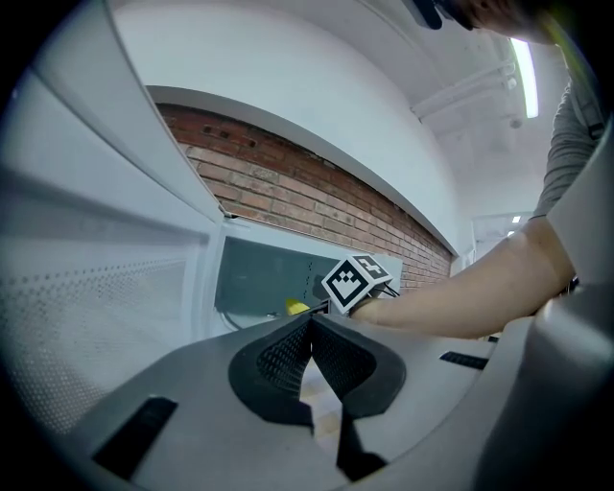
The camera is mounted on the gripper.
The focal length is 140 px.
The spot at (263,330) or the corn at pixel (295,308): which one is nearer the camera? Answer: The spot at (263,330).
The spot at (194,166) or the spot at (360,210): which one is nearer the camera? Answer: The spot at (194,166).
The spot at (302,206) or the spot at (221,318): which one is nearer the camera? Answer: The spot at (221,318).
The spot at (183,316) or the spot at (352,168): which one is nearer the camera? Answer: The spot at (183,316).
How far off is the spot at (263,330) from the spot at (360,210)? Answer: Approx. 0.757 m.
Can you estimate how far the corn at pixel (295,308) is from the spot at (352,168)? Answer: Approx. 0.625 m.
